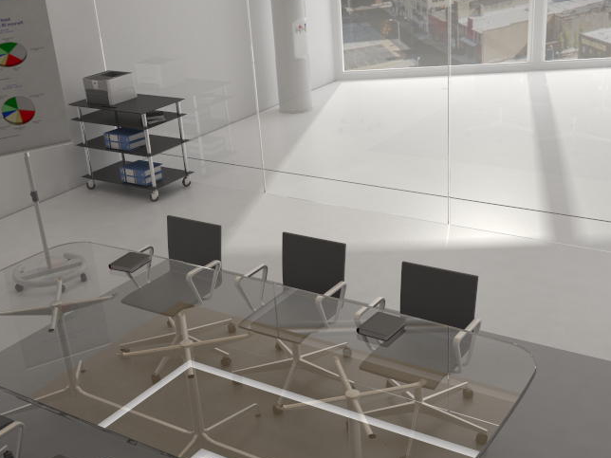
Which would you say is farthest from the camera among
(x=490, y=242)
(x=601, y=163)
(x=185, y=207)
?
(x=185, y=207)

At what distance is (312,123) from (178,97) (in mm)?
1521

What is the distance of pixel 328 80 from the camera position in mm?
7053

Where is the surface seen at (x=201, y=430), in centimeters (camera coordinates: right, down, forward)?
(-40, 78, 326)

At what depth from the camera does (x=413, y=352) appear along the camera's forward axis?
145 inches

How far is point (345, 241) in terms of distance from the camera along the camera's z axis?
672cm

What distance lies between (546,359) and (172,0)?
4776 mm

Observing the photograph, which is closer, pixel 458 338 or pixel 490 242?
pixel 458 338

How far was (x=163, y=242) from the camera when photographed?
696cm

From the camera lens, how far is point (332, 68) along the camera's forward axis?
6990 mm

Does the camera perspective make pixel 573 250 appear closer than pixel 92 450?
No

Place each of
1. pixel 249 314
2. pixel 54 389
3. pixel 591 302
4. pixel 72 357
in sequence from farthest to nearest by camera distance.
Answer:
pixel 591 302 > pixel 249 314 > pixel 72 357 > pixel 54 389

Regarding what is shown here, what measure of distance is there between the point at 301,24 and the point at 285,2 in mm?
226

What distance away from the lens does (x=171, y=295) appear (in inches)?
172

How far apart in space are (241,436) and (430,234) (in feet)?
12.5

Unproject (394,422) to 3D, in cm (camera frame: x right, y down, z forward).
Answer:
(34, 75, 321)

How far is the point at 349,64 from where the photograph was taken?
6.89 metres

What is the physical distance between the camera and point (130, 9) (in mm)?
8021

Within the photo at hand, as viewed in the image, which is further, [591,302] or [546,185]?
[546,185]

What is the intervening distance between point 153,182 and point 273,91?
4.68 feet

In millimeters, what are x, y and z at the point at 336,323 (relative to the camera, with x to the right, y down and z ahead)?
(147, 451, 3976)

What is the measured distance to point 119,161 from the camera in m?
8.70

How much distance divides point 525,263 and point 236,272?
2131mm
